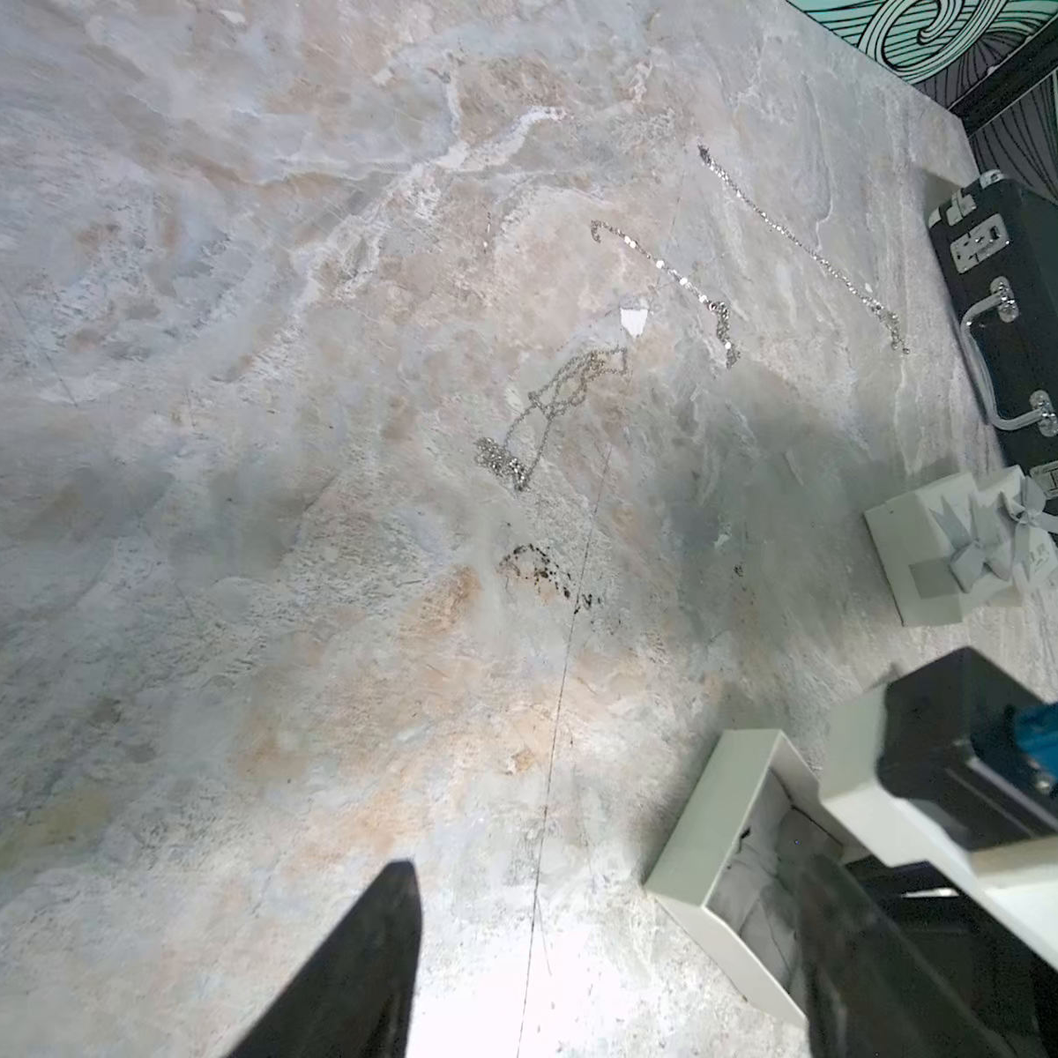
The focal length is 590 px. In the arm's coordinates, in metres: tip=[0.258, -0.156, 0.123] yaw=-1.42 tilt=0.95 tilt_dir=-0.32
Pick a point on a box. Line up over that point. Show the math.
Box: at (716, 856)
Where the gripper would land: (413, 821)
Gap right in the image ≈ 0.107 m
Gap up in the image ≈ -0.014 m
Image right, in the arm's axes = (cos(yaw), sin(yaw)) = (cos(-1.42), sin(-1.42)) = (0.150, -0.989)
Image up, in the arm's axes = (-sin(yaw), cos(yaw)) = (0.989, 0.150)
Move = gap right × image right + gap up × image up = 0.107 × (0.150, -0.989) + (-0.014) × (0.989, 0.150) = (0.002, -0.108) m
Goal = tip + move = (0.258, -0.156) + (0.002, -0.108) = (0.260, -0.264) m
Distance to move = √(0.002² + (-0.108)²) = 0.108 m
Lined up before the move (within 0.02 m)? 0.108 ≥ 0.02, so no
